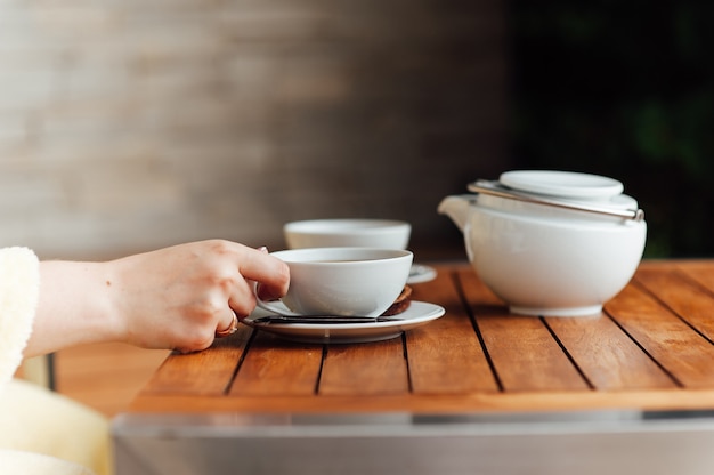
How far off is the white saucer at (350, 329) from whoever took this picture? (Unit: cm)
111
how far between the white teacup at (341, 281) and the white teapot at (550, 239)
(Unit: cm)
19
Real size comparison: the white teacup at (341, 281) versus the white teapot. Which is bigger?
white teapot
